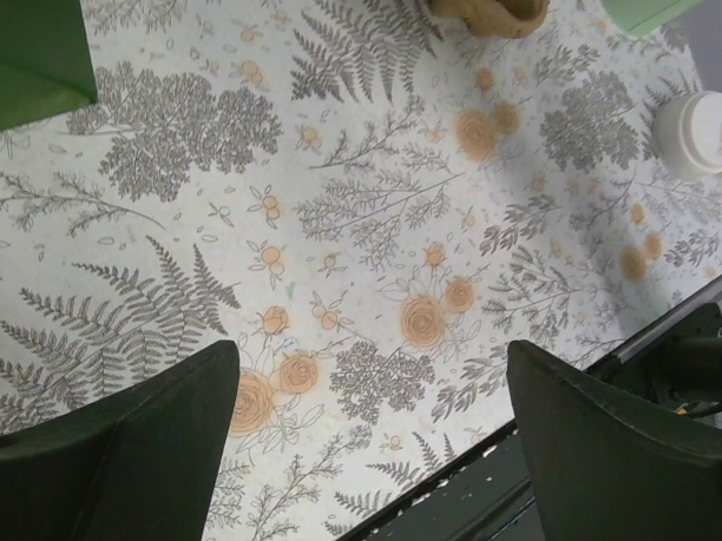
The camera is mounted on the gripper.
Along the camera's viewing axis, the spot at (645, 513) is 7.1 cm out.
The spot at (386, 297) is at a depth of 38.3 cm.
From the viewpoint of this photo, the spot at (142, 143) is 32.4 cm away.
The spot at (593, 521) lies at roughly 8.8 cm from the camera.
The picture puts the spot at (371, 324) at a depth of 37.4 cm.
